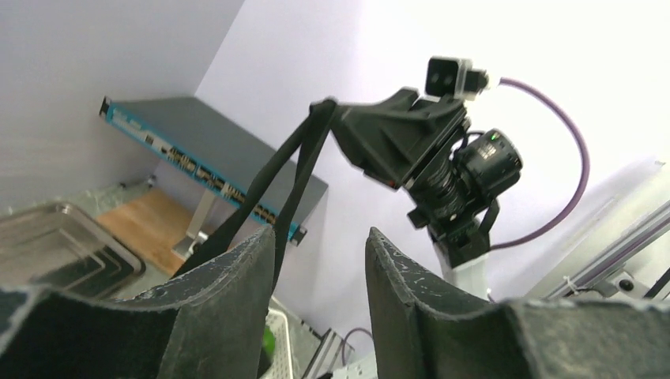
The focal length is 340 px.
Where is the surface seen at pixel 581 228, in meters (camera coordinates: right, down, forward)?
(0.609, 0.091, 0.829)

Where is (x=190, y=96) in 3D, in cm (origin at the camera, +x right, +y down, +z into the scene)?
(-38.6, -25.6, 91.5)

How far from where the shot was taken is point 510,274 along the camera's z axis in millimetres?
884

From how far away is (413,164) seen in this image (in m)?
0.306

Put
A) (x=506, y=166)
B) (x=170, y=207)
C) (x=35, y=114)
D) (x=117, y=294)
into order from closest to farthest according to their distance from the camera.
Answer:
(x=506, y=166)
(x=35, y=114)
(x=117, y=294)
(x=170, y=207)

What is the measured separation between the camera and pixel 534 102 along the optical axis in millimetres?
797

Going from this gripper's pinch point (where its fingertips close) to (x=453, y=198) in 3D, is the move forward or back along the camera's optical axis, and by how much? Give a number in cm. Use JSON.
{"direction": "forward", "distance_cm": 22.9}

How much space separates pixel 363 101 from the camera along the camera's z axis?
0.858 metres

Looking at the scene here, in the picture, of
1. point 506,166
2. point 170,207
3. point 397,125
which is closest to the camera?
point 397,125

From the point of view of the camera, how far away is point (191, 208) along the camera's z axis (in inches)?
39.89

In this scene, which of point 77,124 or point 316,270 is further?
point 316,270

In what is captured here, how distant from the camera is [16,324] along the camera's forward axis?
0.106ft

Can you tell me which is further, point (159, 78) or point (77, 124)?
point (159, 78)

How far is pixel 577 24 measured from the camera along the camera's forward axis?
0.744 metres

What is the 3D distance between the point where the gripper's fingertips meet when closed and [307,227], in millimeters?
831

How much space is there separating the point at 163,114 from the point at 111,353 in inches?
31.39

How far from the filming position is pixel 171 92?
859 millimetres

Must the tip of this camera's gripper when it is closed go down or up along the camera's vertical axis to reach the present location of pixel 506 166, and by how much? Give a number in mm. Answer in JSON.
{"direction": "up", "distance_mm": 44}

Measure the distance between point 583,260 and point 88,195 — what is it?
4.051 ft

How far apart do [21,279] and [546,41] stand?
1167 mm

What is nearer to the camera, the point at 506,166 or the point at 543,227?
the point at 506,166

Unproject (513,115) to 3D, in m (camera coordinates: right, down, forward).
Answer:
(0.428, -0.182, 0.810)

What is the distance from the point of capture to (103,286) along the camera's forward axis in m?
0.686

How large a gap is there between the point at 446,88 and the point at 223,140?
1.918 ft

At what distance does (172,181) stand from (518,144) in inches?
37.70

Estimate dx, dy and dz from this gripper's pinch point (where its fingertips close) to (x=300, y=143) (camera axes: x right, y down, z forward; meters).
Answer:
(-0.023, -0.060, 0.148)

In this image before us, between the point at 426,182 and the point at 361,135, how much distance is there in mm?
105
